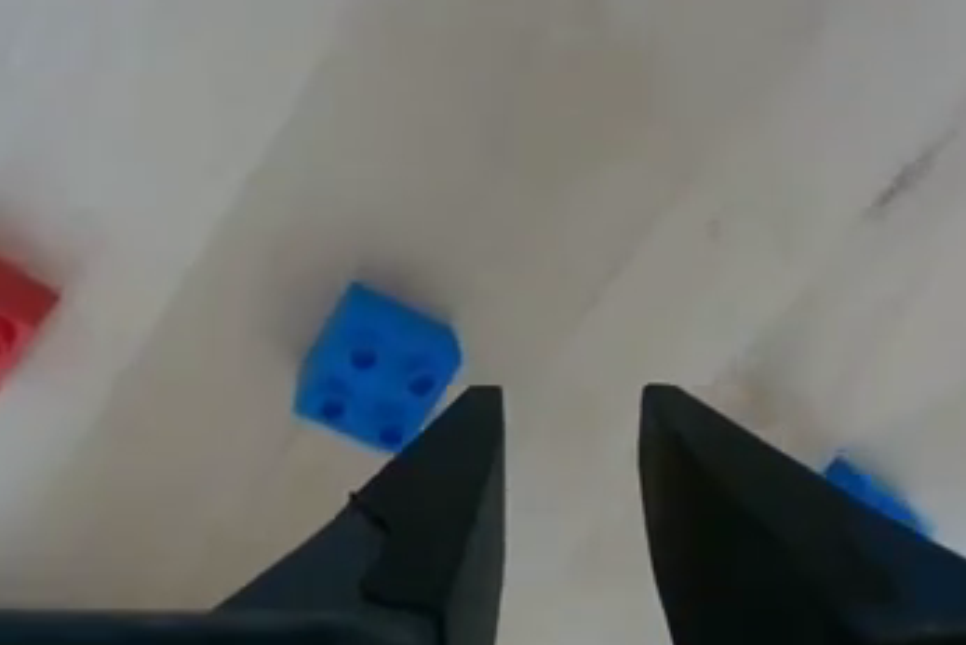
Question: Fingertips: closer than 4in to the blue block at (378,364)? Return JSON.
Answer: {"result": false}

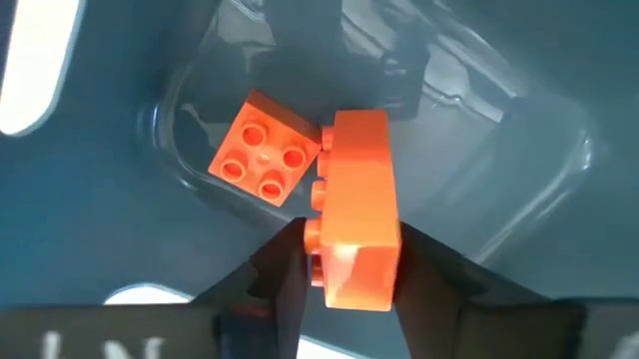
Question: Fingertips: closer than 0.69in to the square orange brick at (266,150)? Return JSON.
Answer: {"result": false}

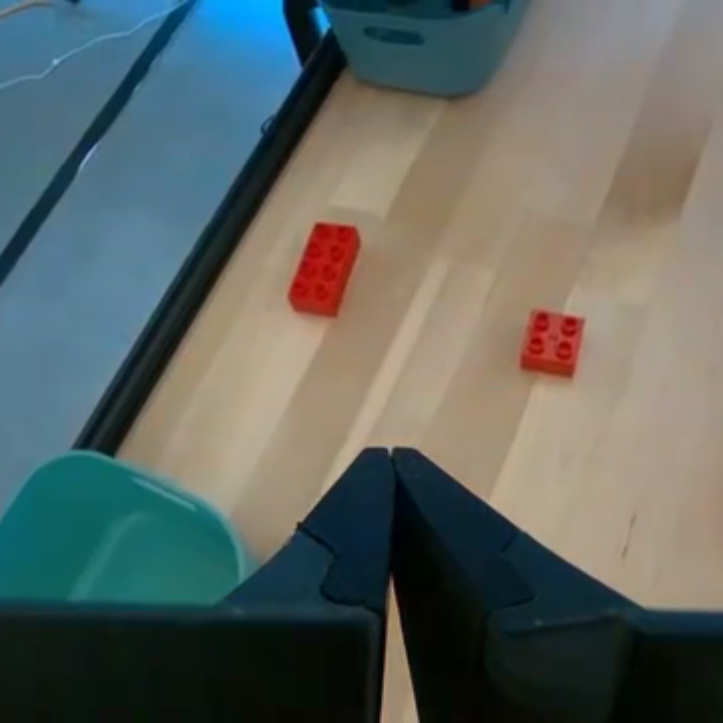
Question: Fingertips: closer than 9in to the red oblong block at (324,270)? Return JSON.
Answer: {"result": false}

